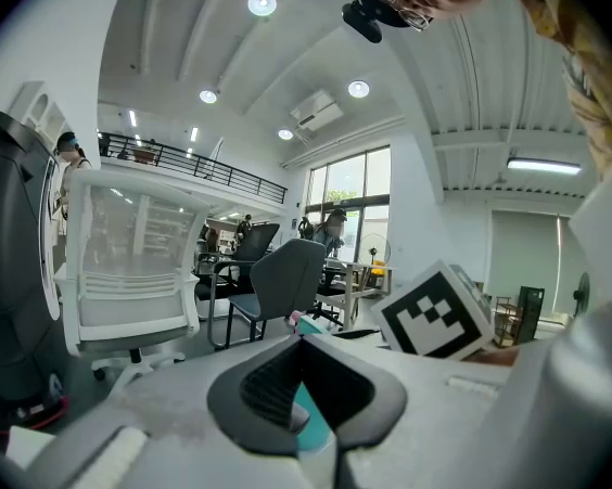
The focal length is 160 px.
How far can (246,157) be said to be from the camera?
5.349 meters

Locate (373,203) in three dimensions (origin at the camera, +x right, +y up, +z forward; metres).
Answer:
(1.839, 1.119, 4.242)

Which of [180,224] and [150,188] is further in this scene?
[180,224]

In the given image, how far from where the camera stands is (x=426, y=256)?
3.131 metres

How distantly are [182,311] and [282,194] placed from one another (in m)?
6.274

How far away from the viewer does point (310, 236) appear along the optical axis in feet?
6.023

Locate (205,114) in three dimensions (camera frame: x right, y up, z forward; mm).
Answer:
(-3241, 4384, 4050)

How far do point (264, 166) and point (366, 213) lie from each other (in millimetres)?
4110

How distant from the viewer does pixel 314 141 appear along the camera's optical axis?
5218 mm

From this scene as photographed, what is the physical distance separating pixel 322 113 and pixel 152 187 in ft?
17.426

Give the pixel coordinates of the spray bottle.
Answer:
(313, 425)

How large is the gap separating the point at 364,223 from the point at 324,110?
11.288ft

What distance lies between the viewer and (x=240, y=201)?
17.034 feet

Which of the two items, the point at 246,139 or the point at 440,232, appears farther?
the point at 246,139

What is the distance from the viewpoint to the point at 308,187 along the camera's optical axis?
19.271 ft

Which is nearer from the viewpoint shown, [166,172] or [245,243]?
[245,243]

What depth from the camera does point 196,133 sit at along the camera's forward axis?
4.165m

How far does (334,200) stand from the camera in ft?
17.079
